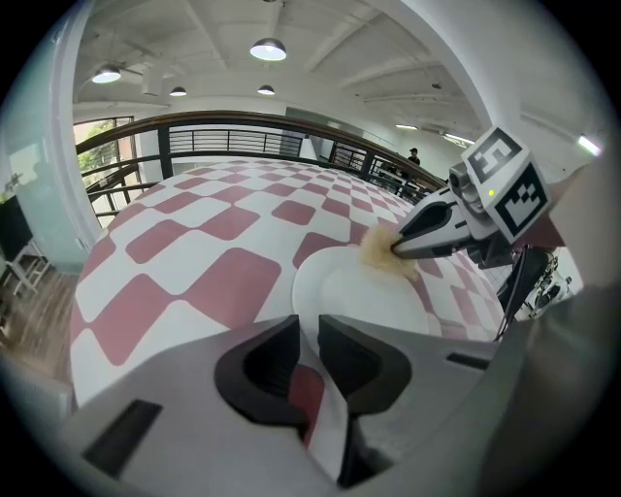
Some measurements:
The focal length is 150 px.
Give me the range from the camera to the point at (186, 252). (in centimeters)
About 14.2 centimeters
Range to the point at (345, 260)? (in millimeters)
About 183 millimeters
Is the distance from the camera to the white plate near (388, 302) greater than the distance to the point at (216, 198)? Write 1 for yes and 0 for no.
0
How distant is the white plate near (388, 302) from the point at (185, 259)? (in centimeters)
About 23.3 centimeters
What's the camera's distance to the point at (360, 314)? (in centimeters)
About 13.1 centimeters
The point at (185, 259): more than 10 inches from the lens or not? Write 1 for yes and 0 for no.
0
